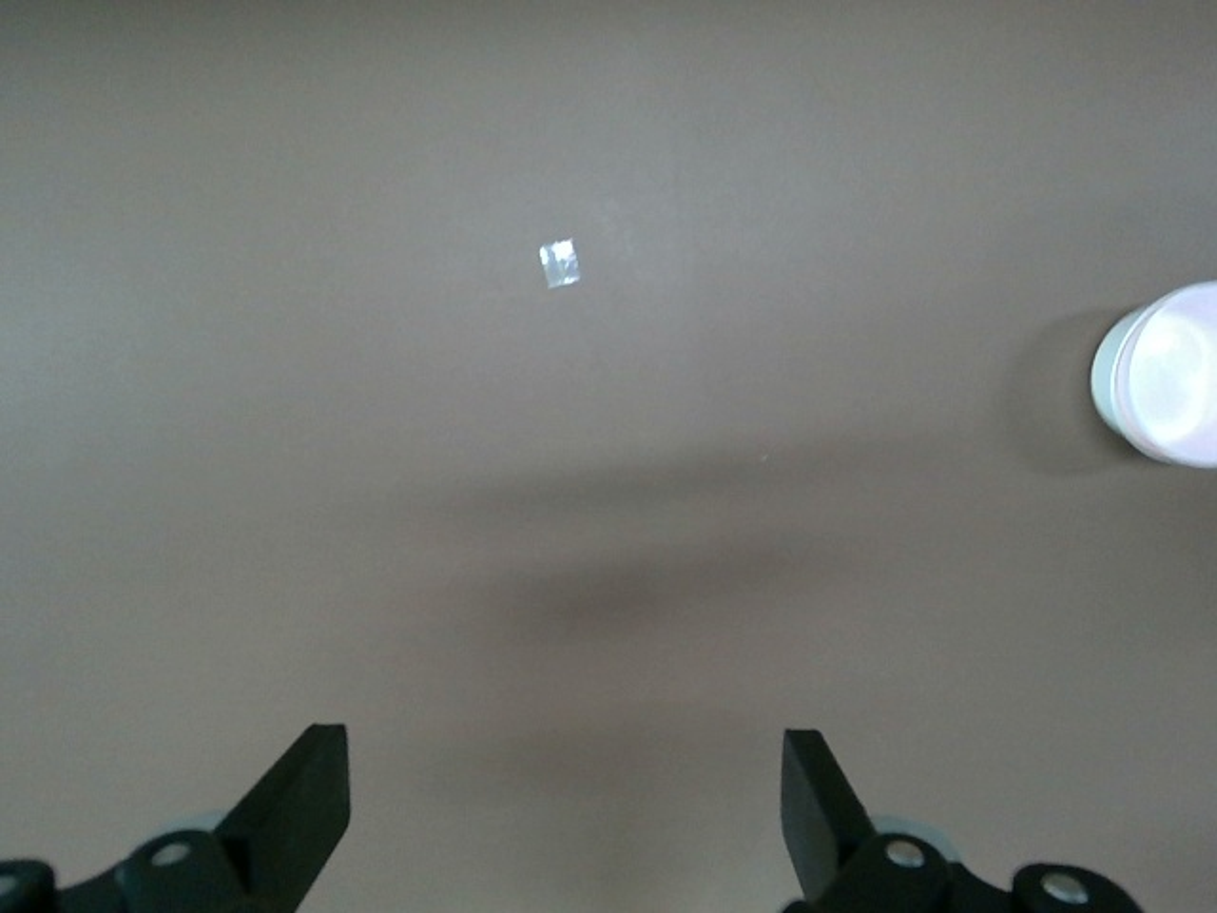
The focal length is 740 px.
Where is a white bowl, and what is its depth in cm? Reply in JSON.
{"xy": [1155, 362], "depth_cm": 51.8}
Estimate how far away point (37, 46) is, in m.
0.52
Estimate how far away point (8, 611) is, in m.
0.61
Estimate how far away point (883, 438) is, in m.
0.55
